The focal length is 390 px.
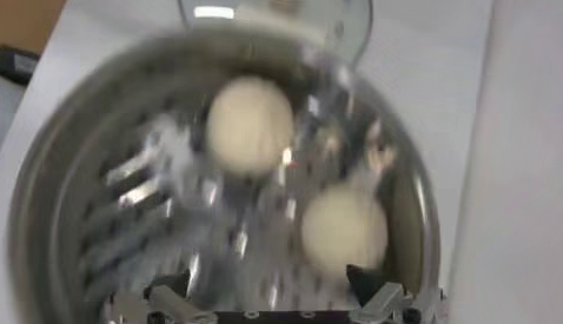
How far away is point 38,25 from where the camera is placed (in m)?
1.153

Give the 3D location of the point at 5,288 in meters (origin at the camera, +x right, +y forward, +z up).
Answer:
(-0.309, 0.401, -0.140)

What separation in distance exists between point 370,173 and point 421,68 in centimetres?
32.1

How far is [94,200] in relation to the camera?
30.3cm

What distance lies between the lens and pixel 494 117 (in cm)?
57.2

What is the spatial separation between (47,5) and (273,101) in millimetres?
1203

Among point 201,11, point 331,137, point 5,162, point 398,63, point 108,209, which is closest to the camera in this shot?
point 108,209

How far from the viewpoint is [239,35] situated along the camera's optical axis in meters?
0.291

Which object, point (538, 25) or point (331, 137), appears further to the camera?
point (538, 25)

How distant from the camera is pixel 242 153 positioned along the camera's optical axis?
31.2 centimetres

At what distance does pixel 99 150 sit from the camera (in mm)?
311

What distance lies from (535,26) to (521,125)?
14.7 cm

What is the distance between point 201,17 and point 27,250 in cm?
39.3

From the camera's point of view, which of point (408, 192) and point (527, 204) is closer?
point (408, 192)

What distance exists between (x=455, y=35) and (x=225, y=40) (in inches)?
18.34

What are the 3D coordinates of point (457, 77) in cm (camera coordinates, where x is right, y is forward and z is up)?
(26.3, 61.0, 12.6)

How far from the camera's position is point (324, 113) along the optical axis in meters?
0.353

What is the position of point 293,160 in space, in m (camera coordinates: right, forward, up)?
(0.010, 0.351, 0.001)

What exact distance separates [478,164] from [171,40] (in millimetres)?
470

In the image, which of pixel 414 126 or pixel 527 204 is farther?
pixel 414 126

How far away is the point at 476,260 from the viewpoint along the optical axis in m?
0.507

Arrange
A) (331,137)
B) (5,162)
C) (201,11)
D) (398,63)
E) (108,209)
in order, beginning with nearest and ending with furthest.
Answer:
(108,209)
(331,137)
(5,162)
(201,11)
(398,63)

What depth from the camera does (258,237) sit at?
33.0 centimetres
